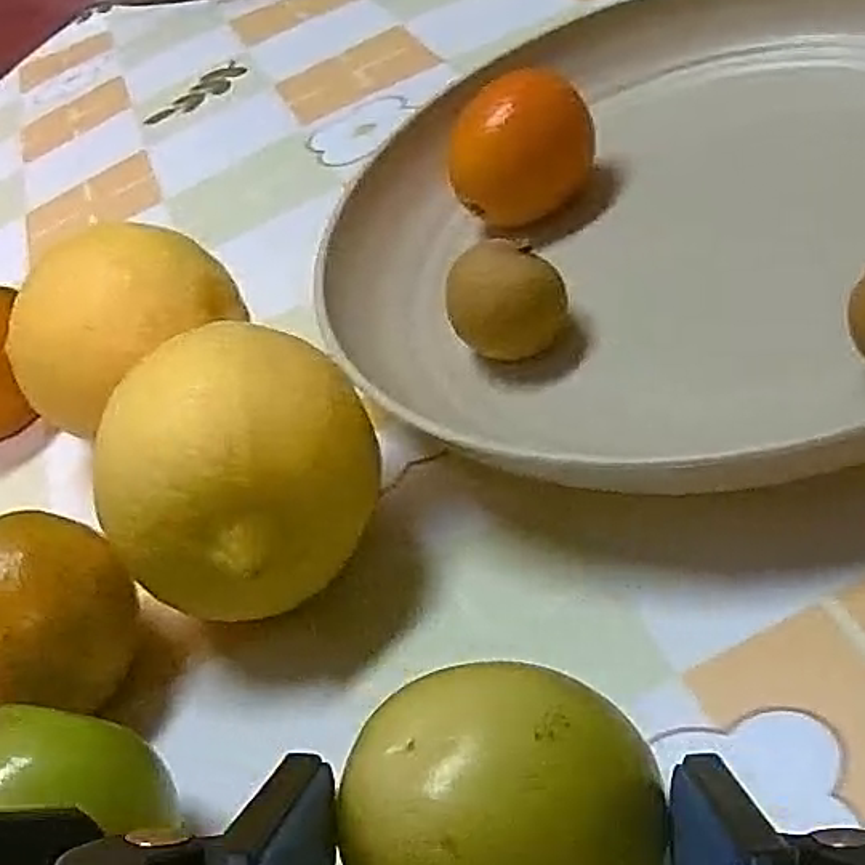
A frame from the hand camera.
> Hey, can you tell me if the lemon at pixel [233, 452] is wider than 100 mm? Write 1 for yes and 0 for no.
0
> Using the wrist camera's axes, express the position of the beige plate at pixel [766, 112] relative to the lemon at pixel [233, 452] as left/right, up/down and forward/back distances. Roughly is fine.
117 mm to the right, 94 mm up, 93 mm forward
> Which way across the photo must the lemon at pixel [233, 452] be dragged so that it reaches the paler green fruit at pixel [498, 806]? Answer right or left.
right
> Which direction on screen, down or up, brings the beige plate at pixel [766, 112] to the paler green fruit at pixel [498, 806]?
down
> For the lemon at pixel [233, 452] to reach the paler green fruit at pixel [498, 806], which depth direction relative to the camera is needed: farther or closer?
closer
